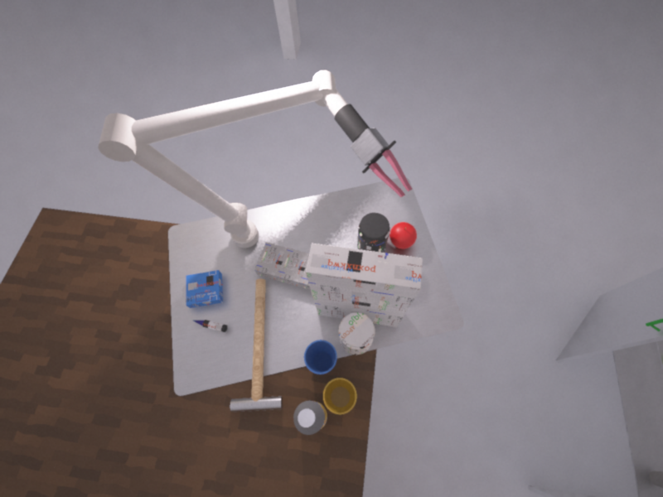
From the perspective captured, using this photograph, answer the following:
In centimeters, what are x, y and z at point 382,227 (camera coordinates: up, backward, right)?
(4.9, -82.9, 11.9)

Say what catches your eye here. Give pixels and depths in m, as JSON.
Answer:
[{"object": "hammer", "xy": [258, 362], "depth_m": 0.804}, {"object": "jar", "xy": [373, 233], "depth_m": 0.824}, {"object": "box", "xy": [283, 265], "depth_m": 0.888}]

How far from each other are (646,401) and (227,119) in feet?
6.51

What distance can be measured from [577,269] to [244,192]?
1814 millimetres

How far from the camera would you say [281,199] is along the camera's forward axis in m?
2.02

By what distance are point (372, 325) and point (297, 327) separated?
0.20m

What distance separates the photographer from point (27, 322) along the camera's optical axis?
0.89 metres

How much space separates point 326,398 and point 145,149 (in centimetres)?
59.4

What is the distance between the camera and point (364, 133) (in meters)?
0.80

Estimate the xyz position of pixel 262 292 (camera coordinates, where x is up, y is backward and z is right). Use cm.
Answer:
(-10.9, -87.4, -17.0)

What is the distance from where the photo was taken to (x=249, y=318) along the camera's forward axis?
34.35 inches

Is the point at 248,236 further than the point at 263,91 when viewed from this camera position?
No

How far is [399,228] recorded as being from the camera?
890 mm

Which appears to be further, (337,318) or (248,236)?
(248,236)

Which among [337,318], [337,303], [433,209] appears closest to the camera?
[337,303]

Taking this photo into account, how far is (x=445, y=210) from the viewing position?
1954mm

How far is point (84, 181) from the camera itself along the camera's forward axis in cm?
212.8

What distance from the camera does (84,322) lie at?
88.6cm
